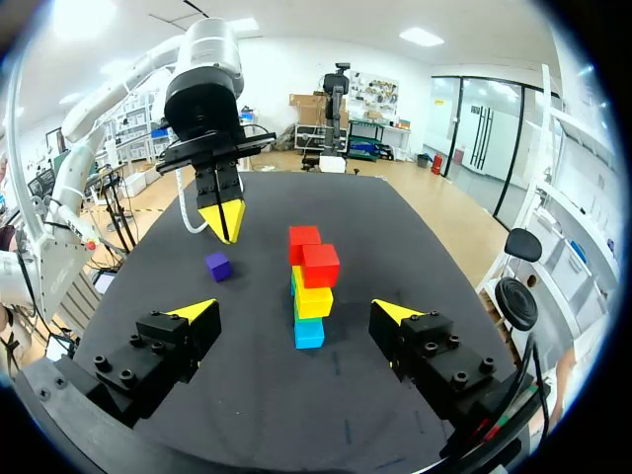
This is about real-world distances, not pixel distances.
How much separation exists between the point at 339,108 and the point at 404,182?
157.3 cm

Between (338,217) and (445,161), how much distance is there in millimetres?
4433

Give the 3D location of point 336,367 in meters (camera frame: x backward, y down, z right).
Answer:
(-0.200, 0.158, 0.038)

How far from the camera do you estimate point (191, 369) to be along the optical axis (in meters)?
0.06

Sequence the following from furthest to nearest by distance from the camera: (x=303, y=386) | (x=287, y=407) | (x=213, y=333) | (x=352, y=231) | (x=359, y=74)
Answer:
(x=359, y=74) > (x=352, y=231) > (x=303, y=386) > (x=287, y=407) > (x=213, y=333)

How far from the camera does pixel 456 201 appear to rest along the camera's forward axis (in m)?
2.53

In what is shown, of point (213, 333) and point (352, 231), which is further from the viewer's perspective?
point (352, 231)

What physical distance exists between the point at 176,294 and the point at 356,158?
3.96m

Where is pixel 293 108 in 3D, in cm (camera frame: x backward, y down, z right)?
(-359.2, -239.0, -18.2)

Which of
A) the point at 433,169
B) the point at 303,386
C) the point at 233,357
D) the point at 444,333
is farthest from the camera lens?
the point at 433,169

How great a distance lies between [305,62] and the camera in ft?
10.09

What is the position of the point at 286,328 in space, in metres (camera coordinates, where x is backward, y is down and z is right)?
(-0.244, 0.124, -0.021)

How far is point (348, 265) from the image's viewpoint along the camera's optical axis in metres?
0.35

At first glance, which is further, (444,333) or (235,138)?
(235,138)

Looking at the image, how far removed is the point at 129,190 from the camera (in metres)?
2.07

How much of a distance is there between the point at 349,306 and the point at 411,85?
5024 mm

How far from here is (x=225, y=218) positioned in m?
0.18

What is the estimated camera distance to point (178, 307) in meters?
0.25

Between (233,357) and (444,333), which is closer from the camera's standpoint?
(444,333)

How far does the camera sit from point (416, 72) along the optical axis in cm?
310.8

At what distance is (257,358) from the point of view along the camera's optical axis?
204 mm

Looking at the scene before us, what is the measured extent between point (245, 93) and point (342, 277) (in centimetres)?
422.3

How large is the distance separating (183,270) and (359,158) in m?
3.94
